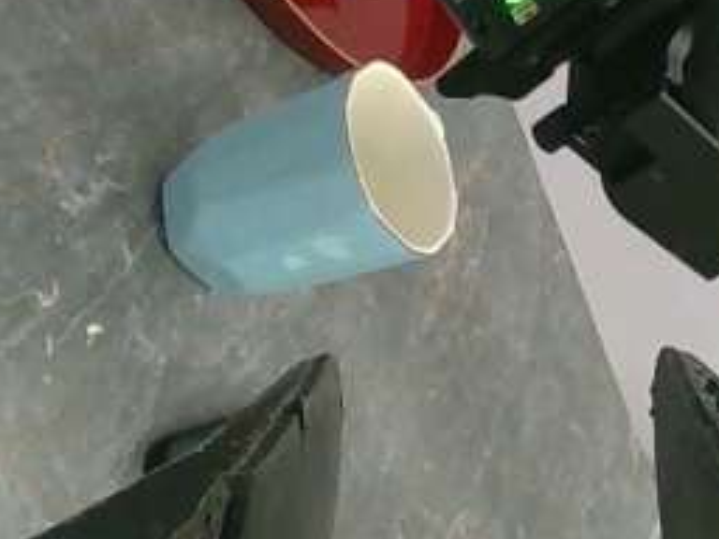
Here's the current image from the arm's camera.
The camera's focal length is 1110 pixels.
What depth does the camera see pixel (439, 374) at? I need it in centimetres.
Roughly 66.3 centimetres
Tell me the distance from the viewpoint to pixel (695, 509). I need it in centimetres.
Roughly 11.0 centimetres
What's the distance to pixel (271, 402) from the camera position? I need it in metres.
Roughly 0.126 metres
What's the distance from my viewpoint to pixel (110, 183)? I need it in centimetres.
Roughly 47.8 centimetres
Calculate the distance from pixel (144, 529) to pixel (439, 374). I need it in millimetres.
Roughly 578 millimetres
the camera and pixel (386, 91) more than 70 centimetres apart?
Nope
